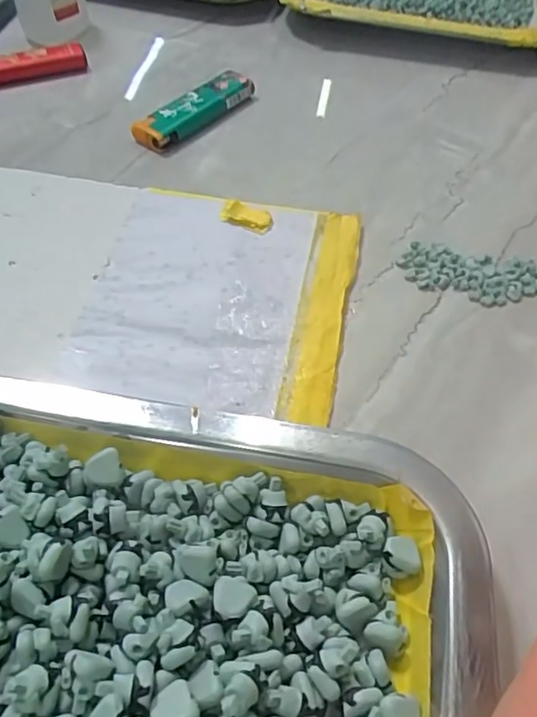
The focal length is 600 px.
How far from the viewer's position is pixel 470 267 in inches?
10.99

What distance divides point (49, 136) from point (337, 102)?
0.551ft

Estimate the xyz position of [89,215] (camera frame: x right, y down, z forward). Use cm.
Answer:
(-8.7, -6.9, 29.0)

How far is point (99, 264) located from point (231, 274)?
0.060 metres

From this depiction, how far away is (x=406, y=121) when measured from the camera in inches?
14.15

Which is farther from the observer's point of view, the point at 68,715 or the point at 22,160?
the point at 22,160

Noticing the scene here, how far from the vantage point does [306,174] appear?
1.058 feet

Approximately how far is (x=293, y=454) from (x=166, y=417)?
45 millimetres

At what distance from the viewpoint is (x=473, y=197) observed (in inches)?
12.49

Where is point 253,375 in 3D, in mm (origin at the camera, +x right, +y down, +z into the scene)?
(-6, 7, 236)

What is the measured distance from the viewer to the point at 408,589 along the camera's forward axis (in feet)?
0.606

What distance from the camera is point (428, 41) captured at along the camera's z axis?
0.395m

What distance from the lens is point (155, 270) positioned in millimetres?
267

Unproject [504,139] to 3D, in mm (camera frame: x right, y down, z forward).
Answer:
(134, -125, 351)

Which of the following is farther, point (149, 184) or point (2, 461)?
point (149, 184)

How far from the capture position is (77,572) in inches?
6.85

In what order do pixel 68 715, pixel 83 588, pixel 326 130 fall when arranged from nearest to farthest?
pixel 68 715 → pixel 83 588 → pixel 326 130

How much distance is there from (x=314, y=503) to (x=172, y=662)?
66 mm

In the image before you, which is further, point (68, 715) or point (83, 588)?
point (83, 588)

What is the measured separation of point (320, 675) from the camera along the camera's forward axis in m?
0.158

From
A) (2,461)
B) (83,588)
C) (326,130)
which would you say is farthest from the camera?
(326,130)

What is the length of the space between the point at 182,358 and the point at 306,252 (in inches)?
3.18

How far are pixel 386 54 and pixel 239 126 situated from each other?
0.124m
